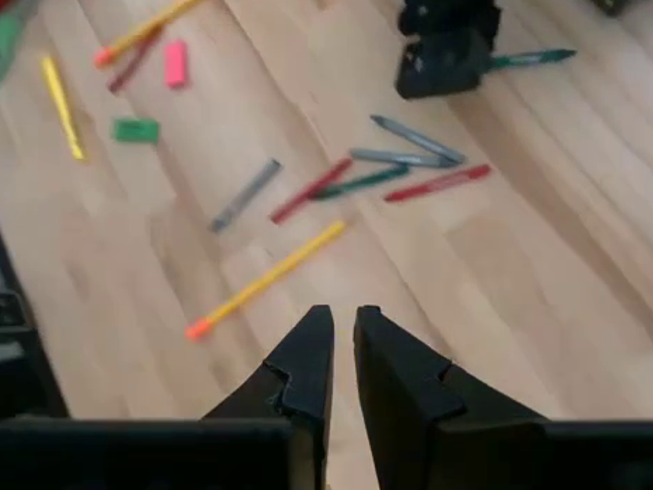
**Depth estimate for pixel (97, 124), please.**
46.5 cm.

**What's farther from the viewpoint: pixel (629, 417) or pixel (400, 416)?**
Pixel (629, 417).

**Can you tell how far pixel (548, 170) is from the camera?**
37.0 cm.

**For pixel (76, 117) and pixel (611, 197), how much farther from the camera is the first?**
11.5 cm.

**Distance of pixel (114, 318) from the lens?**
42.4 cm.

